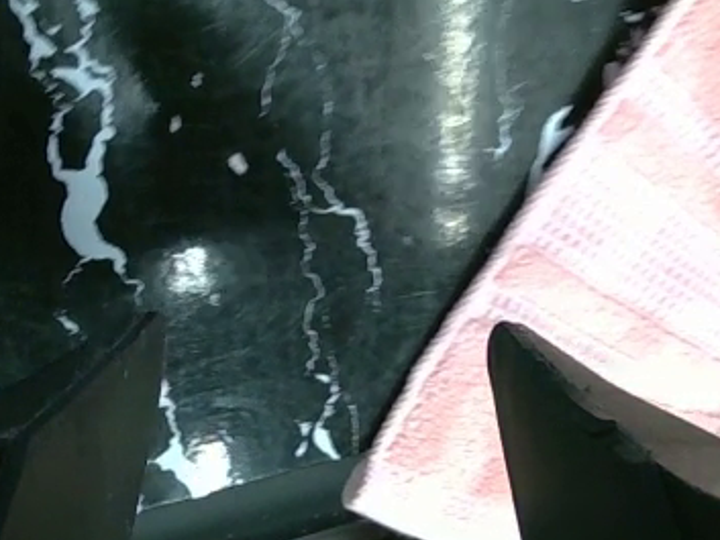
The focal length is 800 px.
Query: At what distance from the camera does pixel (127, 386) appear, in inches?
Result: about 4.9 inches
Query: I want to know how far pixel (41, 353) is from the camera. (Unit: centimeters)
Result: about 15.8 centimeters
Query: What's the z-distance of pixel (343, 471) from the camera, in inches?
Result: about 8.1 inches
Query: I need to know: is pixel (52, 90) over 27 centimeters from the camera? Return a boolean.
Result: false
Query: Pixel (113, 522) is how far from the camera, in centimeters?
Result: about 11.9 centimeters
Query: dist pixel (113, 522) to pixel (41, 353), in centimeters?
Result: about 5.2 centimeters
